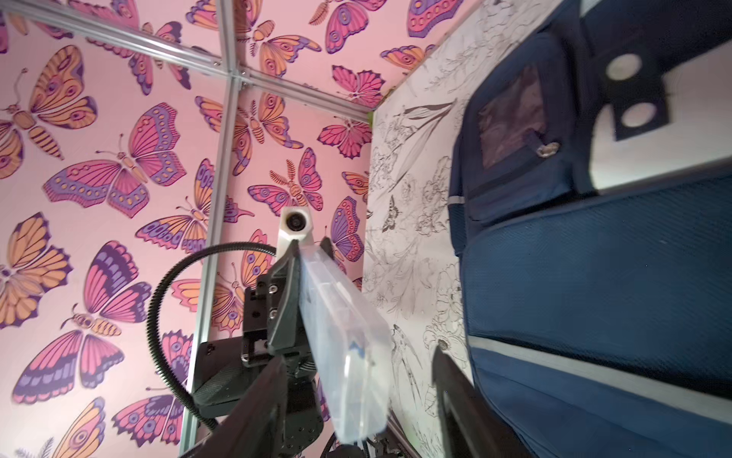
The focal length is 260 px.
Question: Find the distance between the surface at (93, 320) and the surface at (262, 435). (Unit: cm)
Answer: I get 73.6 cm.

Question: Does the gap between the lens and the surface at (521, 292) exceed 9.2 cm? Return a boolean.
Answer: True

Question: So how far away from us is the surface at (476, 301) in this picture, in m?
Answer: I'd say 0.253 m.

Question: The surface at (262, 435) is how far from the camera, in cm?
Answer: Close to 7.4 cm.

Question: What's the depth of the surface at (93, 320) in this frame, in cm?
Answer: Roughly 55.3 cm from the viewpoint.

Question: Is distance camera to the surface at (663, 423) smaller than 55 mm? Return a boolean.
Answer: False

